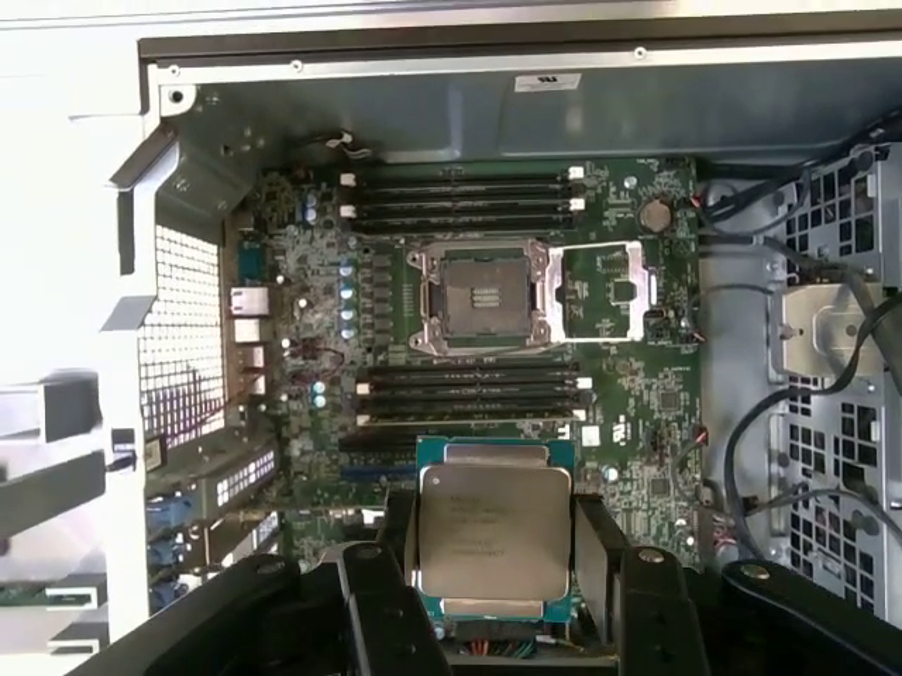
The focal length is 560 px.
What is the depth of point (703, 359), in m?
0.388
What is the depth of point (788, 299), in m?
0.291
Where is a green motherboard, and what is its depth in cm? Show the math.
Pixel: (481, 299)
Endpoints: (278, 368), (698, 360)
Size in the image = sqrt((698 - 278)**2 + (368 - 360)**2) = 420 px
Real size ~ 28.3 cm
Depth = focal length * real size / size in the image = 560 * 28.3 / 420 = 37.7 cm
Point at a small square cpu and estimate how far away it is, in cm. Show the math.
Pixel: (493, 524)
Endpoints: (493, 618), (495, 440)
Size in the image = sqrt((495 - 493)**2 + (618 - 440)**2) = 178 px
Real size ~ 5.0 cm
Depth = focal length * real size / size in the image = 560 * 5.0 / 178 = 15.7 cm
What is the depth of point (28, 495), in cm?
32.4
